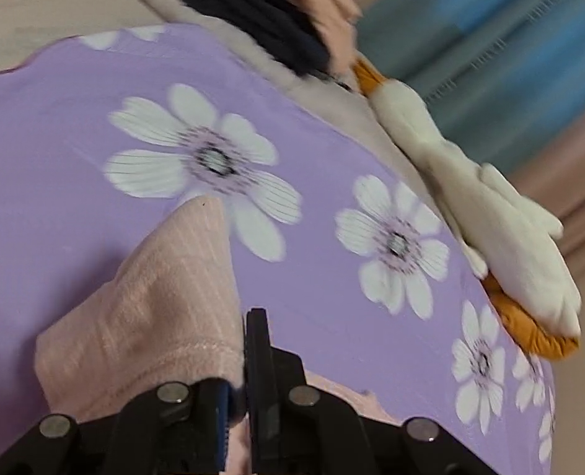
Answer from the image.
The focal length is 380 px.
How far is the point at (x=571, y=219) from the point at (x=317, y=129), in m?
approx 1.457m
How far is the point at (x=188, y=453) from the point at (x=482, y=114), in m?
approx 1.481m
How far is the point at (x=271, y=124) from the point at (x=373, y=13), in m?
approx 0.911m
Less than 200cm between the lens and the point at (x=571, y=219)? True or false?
True.
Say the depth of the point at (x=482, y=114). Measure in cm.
It's 124.8cm away.
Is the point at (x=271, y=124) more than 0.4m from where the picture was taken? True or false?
True.
